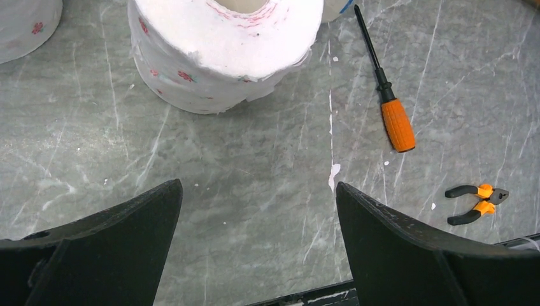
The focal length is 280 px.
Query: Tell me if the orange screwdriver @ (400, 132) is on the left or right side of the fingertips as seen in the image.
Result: right
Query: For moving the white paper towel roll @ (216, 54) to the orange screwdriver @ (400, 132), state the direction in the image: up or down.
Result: down
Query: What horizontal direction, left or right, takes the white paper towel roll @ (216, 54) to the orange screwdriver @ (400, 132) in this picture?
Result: right
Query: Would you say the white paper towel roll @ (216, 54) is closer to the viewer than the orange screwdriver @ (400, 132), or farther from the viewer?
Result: closer
